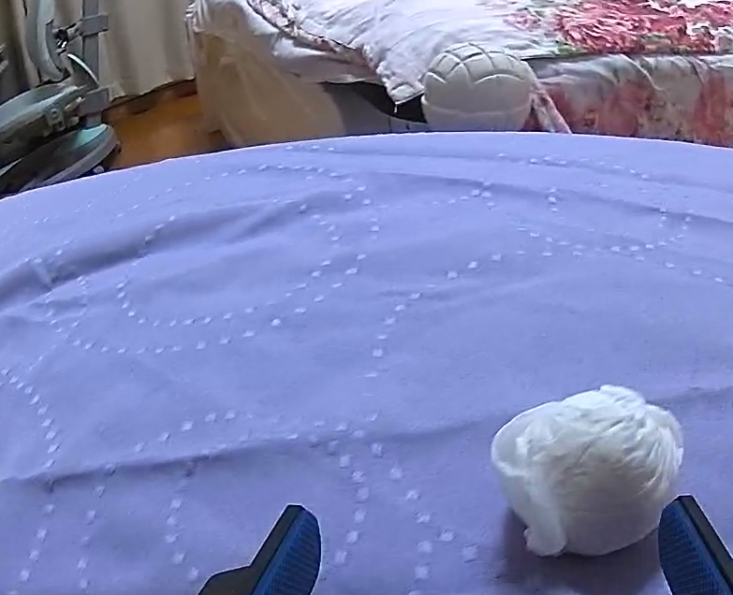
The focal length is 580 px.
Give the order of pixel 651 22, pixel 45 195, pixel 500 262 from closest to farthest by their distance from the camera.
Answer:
pixel 500 262 → pixel 45 195 → pixel 651 22

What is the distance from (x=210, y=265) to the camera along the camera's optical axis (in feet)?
0.797

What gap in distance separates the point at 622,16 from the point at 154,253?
0.593 meters

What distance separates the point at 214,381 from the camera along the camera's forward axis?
7.39 inches

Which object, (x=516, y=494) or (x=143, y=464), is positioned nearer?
(x=516, y=494)

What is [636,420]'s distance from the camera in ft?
0.356

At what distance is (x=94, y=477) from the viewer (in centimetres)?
16.2

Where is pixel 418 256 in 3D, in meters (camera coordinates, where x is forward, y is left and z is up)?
(0.228, -0.021, 0.016)

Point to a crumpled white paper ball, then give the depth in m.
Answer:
[589, 484], 0.107 m

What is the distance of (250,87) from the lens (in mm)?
1318

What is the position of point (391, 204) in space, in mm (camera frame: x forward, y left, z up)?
(263, -11, 43)

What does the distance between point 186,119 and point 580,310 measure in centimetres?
245.0

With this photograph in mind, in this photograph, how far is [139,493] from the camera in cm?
15.6

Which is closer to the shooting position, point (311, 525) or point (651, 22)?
point (311, 525)

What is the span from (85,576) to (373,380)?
108 mm

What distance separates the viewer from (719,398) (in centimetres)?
15.3

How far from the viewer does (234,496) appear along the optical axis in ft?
0.497

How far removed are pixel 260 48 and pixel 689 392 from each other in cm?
93.4
